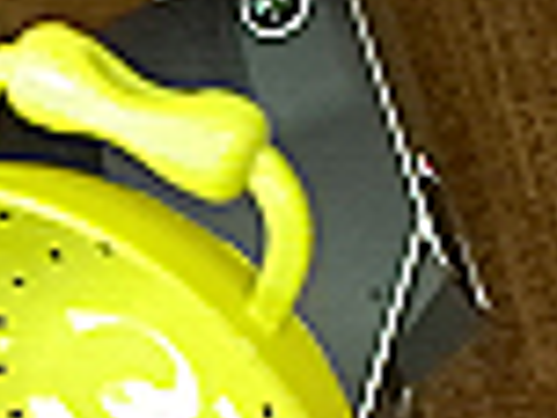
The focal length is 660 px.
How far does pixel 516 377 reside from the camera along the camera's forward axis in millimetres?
711

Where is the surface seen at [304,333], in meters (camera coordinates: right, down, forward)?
(0.005, 0.024, 0.129)

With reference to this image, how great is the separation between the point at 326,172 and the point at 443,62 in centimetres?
34.8

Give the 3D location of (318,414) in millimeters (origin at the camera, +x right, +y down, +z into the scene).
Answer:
(7, 36, 115)

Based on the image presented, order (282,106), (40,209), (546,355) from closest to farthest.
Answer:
(40,209) < (282,106) < (546,355)

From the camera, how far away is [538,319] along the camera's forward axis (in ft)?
2.330

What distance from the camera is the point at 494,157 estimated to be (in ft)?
2.403

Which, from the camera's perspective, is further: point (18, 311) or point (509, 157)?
point (509, 157)

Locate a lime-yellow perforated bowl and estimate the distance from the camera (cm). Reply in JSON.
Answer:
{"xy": [54, 377], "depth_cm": 15.1}

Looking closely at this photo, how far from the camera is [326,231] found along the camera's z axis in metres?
0.461

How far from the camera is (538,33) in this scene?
73.1cm

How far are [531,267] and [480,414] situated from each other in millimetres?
165

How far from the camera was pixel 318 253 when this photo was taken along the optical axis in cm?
45.8

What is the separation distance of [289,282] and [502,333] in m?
0.649

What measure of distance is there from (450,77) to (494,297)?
0.244 meters

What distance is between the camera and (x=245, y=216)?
49.1cm

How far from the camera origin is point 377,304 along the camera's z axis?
0.439 meters

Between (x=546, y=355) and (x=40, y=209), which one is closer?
(x=40, y=209)
